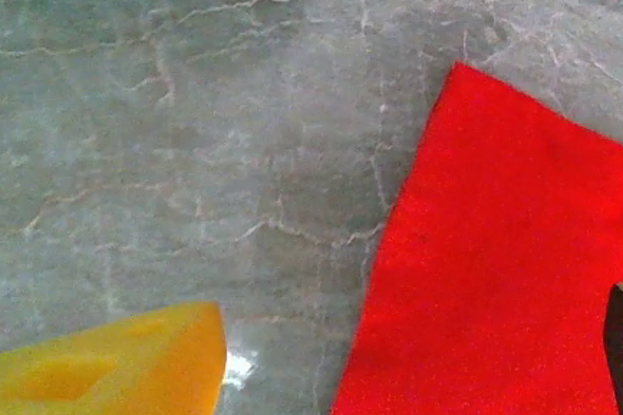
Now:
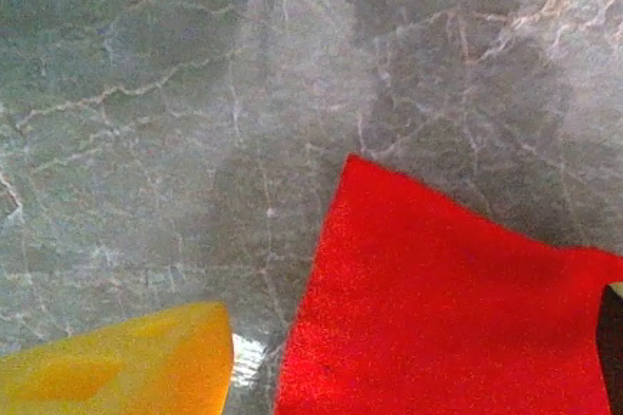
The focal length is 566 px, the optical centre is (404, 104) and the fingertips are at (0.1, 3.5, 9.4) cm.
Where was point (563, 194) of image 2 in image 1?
out of view
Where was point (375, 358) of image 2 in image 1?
[463, 232]
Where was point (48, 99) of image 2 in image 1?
[207, 2]
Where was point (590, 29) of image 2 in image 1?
out of view
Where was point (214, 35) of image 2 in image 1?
out of view
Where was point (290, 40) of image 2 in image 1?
out of view
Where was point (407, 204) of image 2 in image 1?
[499, 106]
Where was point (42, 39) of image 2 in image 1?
out of view
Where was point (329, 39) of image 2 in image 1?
out of view
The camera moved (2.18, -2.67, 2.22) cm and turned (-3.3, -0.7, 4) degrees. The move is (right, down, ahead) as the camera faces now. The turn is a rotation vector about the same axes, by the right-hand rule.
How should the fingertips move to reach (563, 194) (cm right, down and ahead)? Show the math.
Same point in image 1: out of view, so can't triangulate
Estimated depth ≈ 10.3 cm
Right of the camera = (x - centre x) · depth / focal length = (563 - 404) · 10.3 / 566 = 2.9 cm
Down from the camera = (y - centre y) · depth / focal length = (194 - 104) · 10.3 / 566 = 1.6 cm
From the fingertips = (right, down, depth) - fingertips = (2.9, 1.6, 10.3) - (0.1, 3.5, 9.4) = (2.8, -1.9, 0.9) cm
Is that point where the fingertips would close? no
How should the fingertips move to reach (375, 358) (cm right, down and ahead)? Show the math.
Same point in image 1: (463, 232)
Lens distortion: small
Without the rotation = (463, 232) rotated by (3.3, 0.7, -4) degrees = (477, 194)
Parallax in y = 194 - 358 = -164 px
Pixels from centre = 194 - 104 = 90 px
Depth = (focal length · move down - pixels from centre · move ahead) / parallax = (566 · (-2.67) - 90 · 2.22) / (-164) = (-1511.22 - 199.8) / (-164) = -1711.02 / (-164) = 10.4 cm
Right of the camera = (x - centre x) · depth / focal length = (375 - 404) · 10.4 / 566 = -0.5 cm
Down from the camera = (y - centre y) · depth / focal length = (358 - 104) · 10.4 / 566 = 4.7 cm
From the fingertips = (right, down, depth) - fingertips = (-0.5, 4.7, 10.4) - (0.1, 3.5, 9.4) = (-0.6, 1.2, 1.0) cm
Is that point where the fingertips would close? maybe
